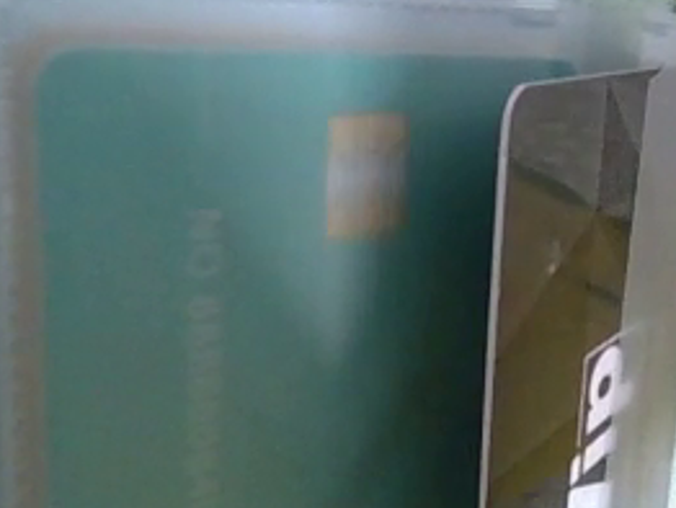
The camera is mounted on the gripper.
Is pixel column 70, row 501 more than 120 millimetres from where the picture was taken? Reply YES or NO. NO.
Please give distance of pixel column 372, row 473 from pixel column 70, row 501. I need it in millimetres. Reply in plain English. The distance separating pixel column 372, row 473 and pixel column 70, row 501 is roughly 31 millimetres.
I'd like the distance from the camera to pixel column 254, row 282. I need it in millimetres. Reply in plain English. From where the picture was taken, pixel column 254, row 282 is about 94 millimetres away.
